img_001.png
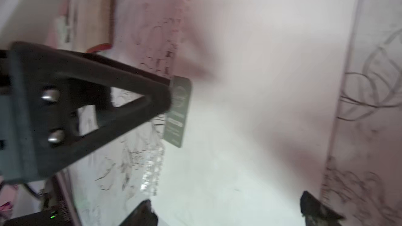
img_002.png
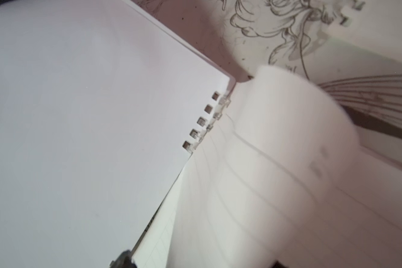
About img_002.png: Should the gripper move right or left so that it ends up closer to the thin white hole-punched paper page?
Left
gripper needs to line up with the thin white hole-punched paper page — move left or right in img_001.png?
Right
